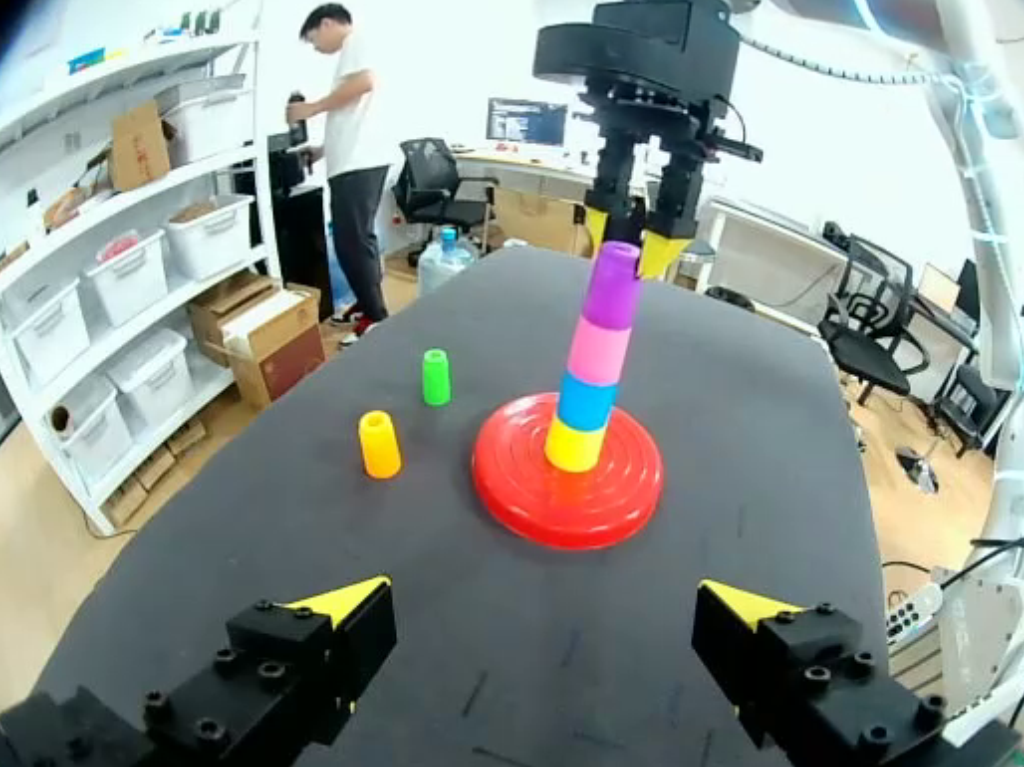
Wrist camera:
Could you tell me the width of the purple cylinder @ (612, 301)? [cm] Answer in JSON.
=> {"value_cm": 3.5}
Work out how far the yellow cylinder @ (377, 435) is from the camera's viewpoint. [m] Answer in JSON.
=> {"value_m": 0.330}
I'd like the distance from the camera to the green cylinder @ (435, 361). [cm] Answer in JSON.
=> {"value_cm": 41.7}
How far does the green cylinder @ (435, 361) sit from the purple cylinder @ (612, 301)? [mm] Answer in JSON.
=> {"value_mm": 223}
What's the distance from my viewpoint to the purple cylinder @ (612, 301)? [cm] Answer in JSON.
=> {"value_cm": 27.0}
